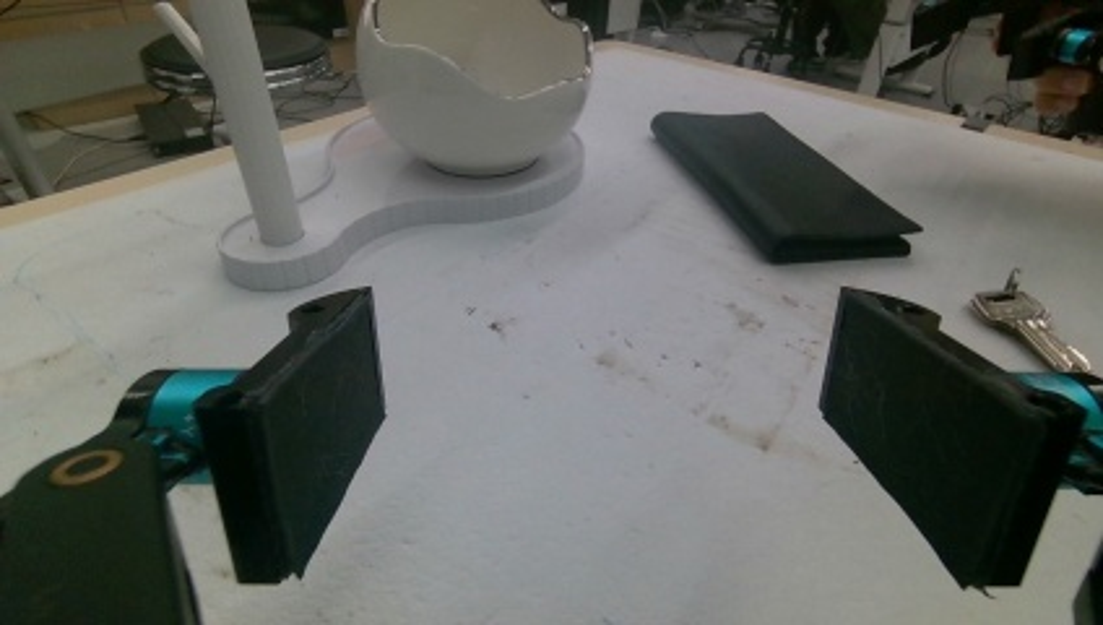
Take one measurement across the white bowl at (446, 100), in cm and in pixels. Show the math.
Actual size ≈ 12.2 cm
Edge pixels: (362, 88), (586, 88)
Size in the image = 586 - 362 = 224 px
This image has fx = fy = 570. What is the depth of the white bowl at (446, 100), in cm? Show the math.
Distance from the camera = focal length · actual size / size in the image = 570 · 12.2 / 224 = 31.0 cm
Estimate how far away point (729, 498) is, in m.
0.187
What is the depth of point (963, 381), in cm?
7.2
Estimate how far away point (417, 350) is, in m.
0.237
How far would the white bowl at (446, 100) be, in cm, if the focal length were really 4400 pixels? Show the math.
Distance from the camera = focal length · actual size / size in the image = 4400 · 12.2 / 224 = 239.6 cm
